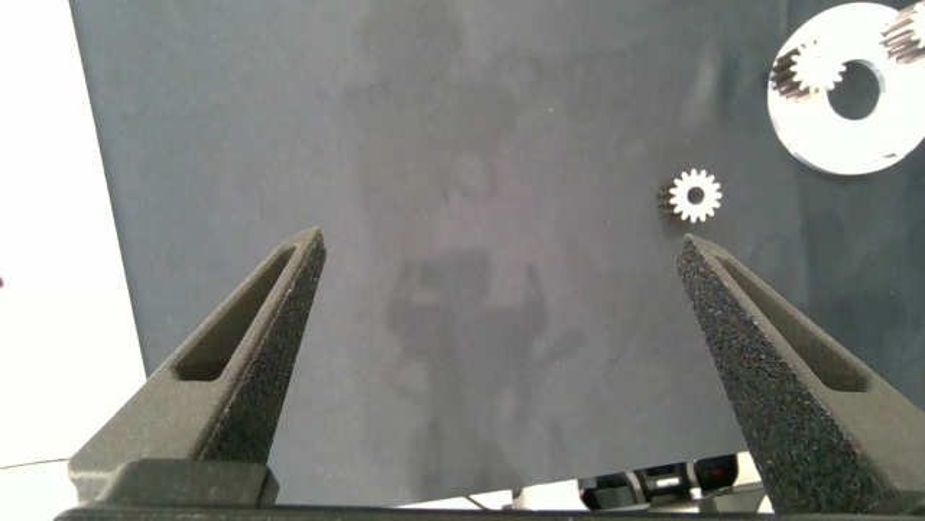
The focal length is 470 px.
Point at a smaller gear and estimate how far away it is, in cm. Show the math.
Location: (688, 197)
Endpoints: (670, 213), (715, 182)
Apparent size = √((715 − 670)² + (213 − 182)²) = 55 px
Actual size ≈ 4.4 cm
Distance = focal length × actual size ÷ apparent size = 470 × 4.4 ÷ 55 = 37.6 cm
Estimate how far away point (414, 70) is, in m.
0.40
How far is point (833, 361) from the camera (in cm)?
8.5
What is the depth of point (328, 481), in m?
0.41
